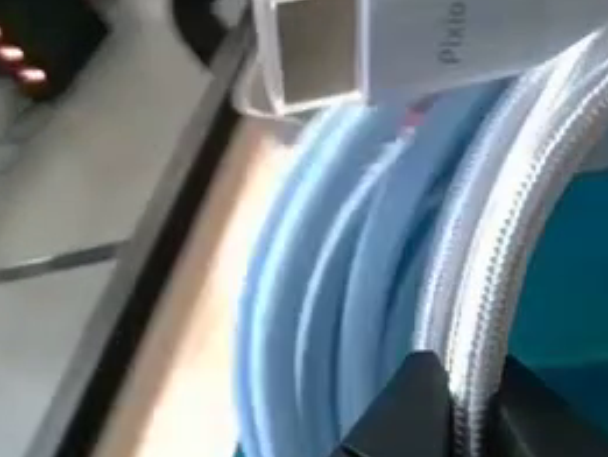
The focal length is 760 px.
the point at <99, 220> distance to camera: 104.3 inches
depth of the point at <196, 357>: 12.4 inches
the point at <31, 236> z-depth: 112.7 inches
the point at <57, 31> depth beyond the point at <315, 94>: 142.3 inches
